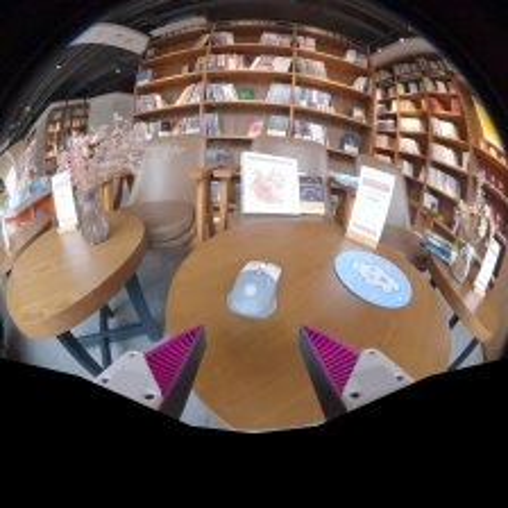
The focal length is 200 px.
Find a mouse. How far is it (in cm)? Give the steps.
Pixel: (252, 293)
Endpoints: (233, 287), (276, 292)
Span in pixels = √((276 - 233)² + (292 - 287)²) = 43 px
Actual span ≈ 6.2 cm
Distance from the camera = focal length × actual span / span in pixels = 200 × 6.2 / 43 = 28.8 cm
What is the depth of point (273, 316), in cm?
27.6
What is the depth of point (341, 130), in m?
1.734
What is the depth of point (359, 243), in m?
0.510
